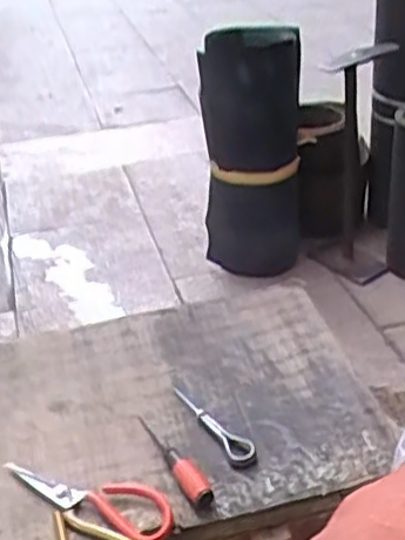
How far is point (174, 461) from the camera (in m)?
0.77
